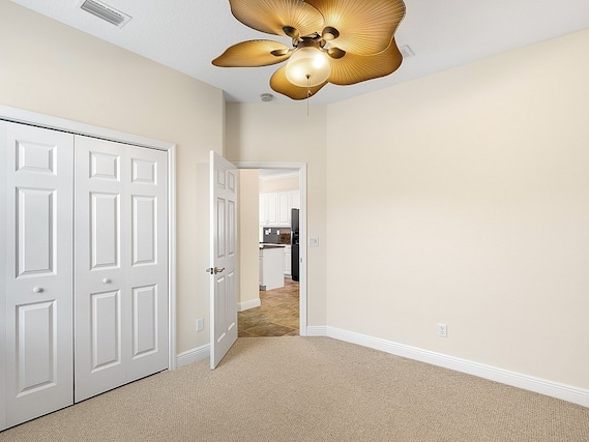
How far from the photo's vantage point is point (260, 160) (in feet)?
12.6

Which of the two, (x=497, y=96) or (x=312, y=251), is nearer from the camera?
(x=497, y=96)

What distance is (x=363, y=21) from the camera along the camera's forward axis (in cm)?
134

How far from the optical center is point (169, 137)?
9.72ft

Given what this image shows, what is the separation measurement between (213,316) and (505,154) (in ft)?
9.48

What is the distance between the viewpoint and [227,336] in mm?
3343

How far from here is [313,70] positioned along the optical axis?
154cm

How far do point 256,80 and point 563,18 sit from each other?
2418mm

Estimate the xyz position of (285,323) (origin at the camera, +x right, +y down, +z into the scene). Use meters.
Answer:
(-0.14, 1.40, 4.41)

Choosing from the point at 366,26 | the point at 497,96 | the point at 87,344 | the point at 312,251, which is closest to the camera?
the point at 366,26

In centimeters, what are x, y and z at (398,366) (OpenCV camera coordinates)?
(97, 138, 310)

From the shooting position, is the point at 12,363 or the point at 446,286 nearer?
the point at 12,363

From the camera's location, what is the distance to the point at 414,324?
3.31 metres

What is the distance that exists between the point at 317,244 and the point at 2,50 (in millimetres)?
3208

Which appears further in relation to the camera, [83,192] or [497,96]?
[497,96]

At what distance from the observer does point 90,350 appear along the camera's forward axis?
2422 millimetres

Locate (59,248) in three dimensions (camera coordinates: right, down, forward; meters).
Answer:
(-1.70, 0.20, 2.25)

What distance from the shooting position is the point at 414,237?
3.32 m

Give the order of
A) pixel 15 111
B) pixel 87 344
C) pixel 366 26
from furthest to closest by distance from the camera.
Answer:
pixel 87 344 > pixel 15 111 > pixel 366 26

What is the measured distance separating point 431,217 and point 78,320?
317cm

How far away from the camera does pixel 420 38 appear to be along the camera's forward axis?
256cm

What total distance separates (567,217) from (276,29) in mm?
2587

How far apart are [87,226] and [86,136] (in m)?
0.69
